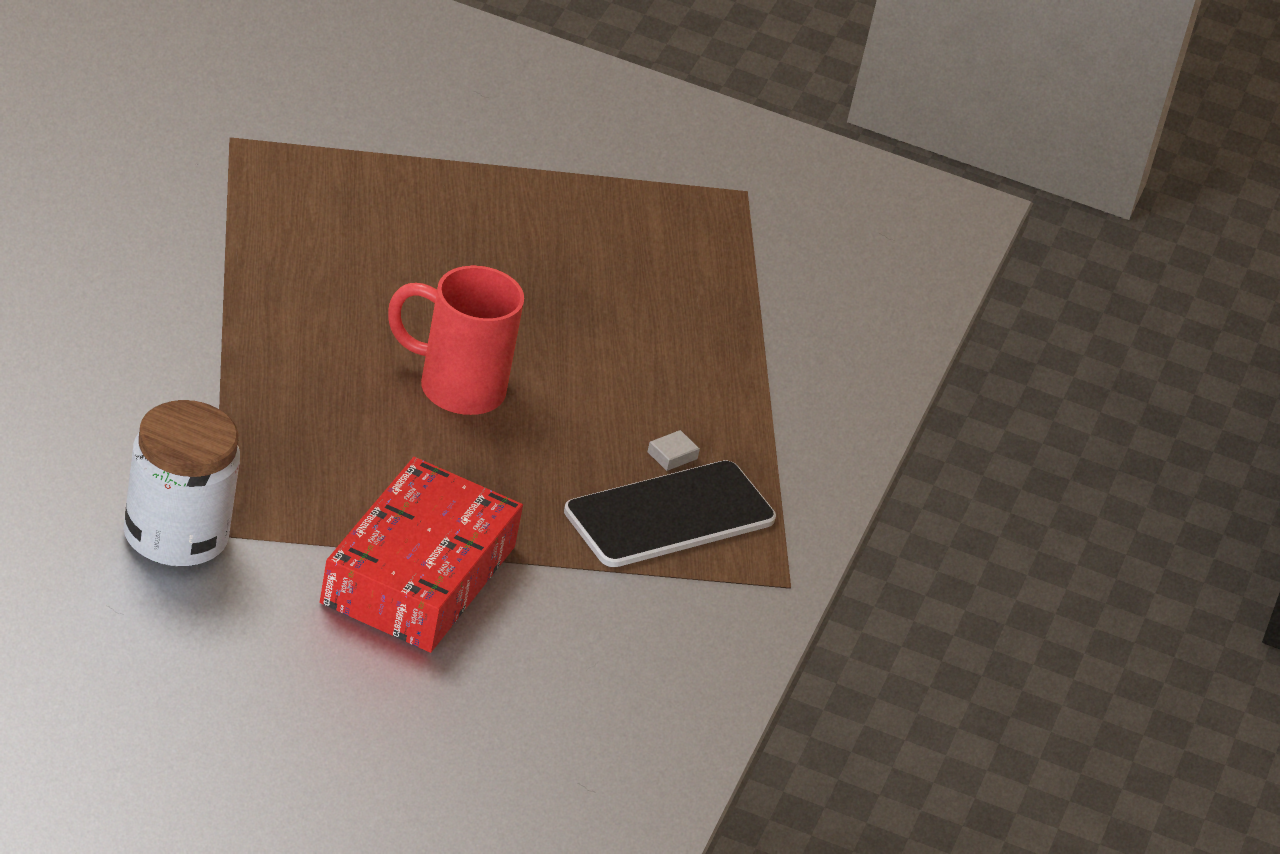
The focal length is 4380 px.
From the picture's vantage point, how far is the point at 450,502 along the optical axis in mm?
3239

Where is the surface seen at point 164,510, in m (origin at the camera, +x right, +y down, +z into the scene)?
(-0.343, 0.060, 3.161)

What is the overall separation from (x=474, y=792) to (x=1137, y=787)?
1.574 metres

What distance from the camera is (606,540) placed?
10.795 ft

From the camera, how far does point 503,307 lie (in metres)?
3.390

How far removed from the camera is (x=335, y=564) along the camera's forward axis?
10.395 ft

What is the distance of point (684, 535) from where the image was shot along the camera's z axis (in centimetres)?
331.0

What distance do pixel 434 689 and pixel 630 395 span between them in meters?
0.385

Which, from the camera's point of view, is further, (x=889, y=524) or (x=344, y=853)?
(x=889, y=524)

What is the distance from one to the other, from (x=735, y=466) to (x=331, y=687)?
1.360 ft

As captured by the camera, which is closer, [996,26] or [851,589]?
[851,589]

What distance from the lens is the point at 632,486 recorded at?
131.61 inches

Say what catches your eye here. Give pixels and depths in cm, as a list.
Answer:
- block (673, 450): 337.7 cm
- jar (182, 483): 314.4 cm

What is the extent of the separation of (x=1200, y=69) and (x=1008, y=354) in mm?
693

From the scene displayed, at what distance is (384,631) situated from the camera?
3.184 metres

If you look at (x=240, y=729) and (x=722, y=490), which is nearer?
(x=240, y=729)

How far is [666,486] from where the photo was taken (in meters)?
3.349

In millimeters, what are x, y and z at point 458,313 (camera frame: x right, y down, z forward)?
(-138, -86, 3329)
